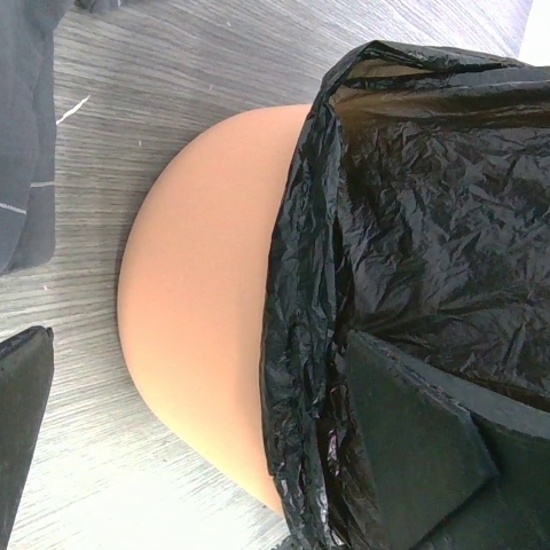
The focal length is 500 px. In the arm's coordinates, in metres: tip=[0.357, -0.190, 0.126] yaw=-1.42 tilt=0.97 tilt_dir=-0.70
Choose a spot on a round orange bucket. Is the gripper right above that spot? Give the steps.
Round orange bucket: at (203, 297)
Where the gripper would land: (24, 271)
Offset right in the picture ≈ 0.035 m
Offset up in the picture ≈ -0.003 m
Picture right, in the arm's axes = (cos(yaw), sin(yaw)) = (cos(-1.42), sin(-1.42)) = (0.150, -0.989)
Picture up, in the arm's axes = (-sin(yaw), cos(yaw)) = (0.989, 0.150)
Move = offset right * picture right + offset up * picture up = 0.035 * (0.150, -0.989) + (-0.003) * (0.989, 0.150) = (0.002, -0.035) m
Goal = tip + move = (0.357, -0.190) + (0.002, -0.035) = (0.359, -0.225) m
Length of the move = sqrt(0.002^2 + (-0.035)^2) = 0.035 m
Lined up (within 0.02 m)? 0.035 >= 0.02, so no
